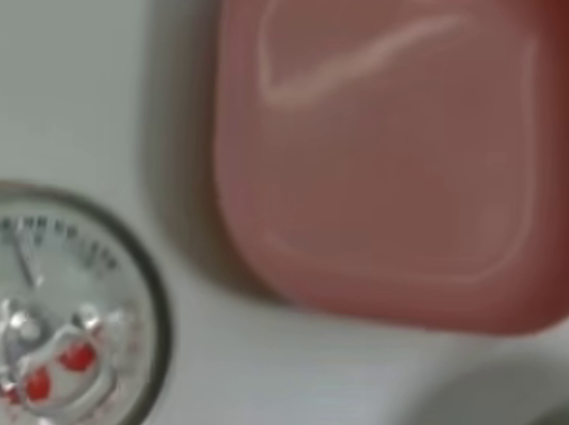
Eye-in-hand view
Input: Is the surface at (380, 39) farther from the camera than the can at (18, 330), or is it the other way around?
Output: the surface at (380, 39)
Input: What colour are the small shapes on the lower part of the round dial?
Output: The small shapes on the dial are red.
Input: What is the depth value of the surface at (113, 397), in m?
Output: around 0.228 m
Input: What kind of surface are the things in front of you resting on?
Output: They are resting on a smooth, pale grey or white surface.
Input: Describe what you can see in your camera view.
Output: A shiny pink object with rounded corners takes up much of the upper right. At the lower left is part of a round dial with small markings, a needle and some red shapes under a clear cover. Both are on a plain pale surface, and something greyish is partly visible at the bottom right corner.
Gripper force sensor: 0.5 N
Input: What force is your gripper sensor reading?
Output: 0.5 N
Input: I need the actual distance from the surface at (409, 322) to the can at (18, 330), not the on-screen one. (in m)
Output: around 0.149 m
